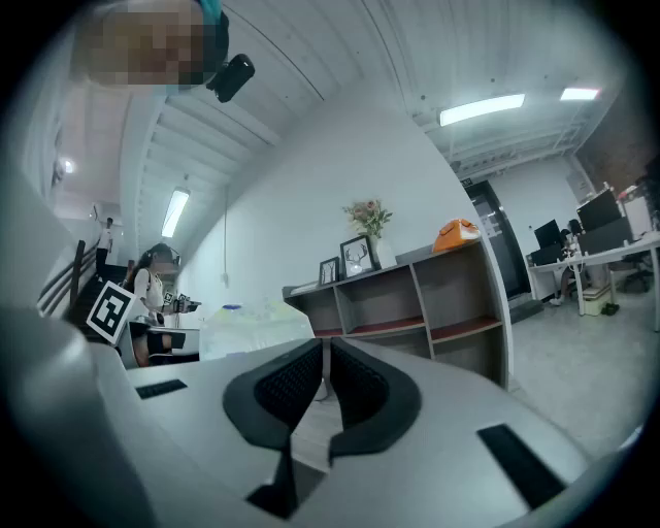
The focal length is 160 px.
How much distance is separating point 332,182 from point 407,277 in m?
0.693

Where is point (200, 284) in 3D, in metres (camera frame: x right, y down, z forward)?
(-1.938, 0.329, 1.938)

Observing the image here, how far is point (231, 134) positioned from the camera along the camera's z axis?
124.8cm

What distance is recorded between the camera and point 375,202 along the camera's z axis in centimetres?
54.9

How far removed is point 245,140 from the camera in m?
1.386

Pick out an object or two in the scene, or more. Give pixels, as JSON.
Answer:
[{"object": "pack", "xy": [259, 318]}]

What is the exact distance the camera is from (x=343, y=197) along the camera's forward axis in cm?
83.4

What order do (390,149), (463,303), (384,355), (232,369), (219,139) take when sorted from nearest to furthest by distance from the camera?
(232,369)
(384,355)
(463,303)
(390,149)
(219,139)

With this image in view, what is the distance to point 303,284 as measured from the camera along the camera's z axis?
0.907m

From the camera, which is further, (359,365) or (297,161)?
(297,161)

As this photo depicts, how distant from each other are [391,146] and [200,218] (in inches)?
112.52

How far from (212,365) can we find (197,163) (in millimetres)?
2336

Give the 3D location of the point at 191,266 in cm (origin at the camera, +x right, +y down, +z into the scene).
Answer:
(-256.4, 8.1, 233.0)

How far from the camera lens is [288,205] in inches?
41.98

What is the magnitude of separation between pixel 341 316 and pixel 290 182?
102.2 cm

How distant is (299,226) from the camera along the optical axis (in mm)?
983

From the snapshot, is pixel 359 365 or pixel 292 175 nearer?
pixel 359 365

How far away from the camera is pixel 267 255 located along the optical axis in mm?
1123
